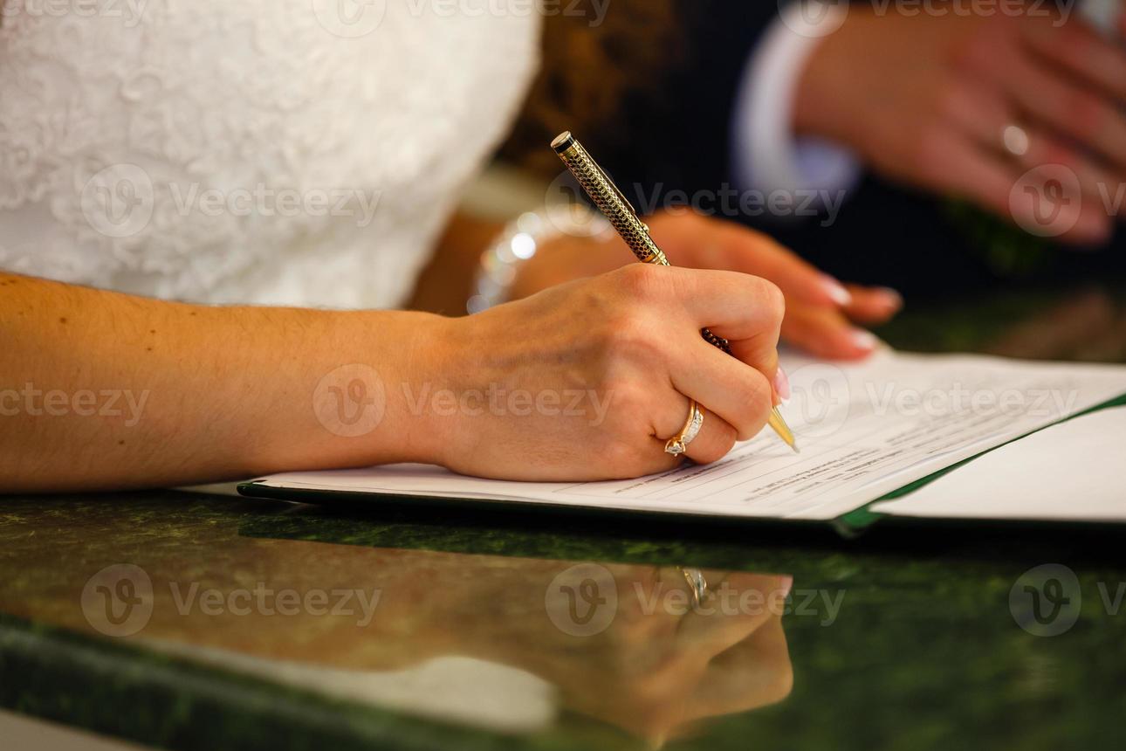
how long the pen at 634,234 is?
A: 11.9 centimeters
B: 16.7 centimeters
A: 11.9 centimeters
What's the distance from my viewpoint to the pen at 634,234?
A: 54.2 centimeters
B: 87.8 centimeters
A: 54.2 centimeters
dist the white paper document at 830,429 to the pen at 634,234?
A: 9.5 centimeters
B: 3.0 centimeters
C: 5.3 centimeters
A: 9.5 centimeters
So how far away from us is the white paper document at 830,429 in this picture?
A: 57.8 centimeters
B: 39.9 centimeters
A: 57.8 centimeters
